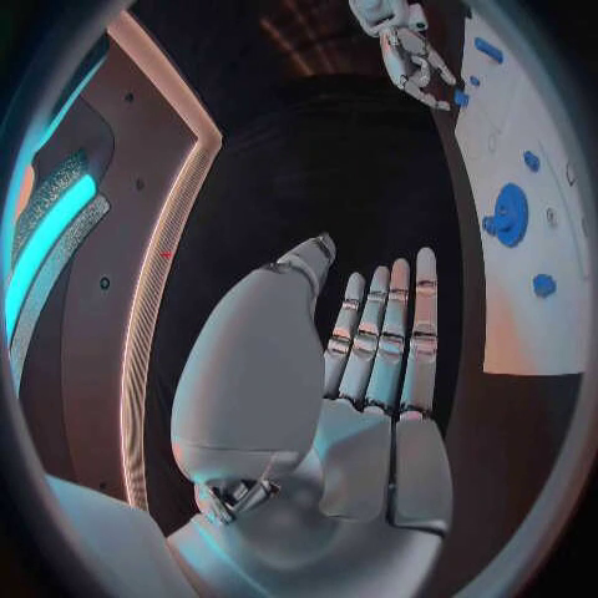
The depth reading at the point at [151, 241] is 27 in.
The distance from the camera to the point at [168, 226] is 31 in.
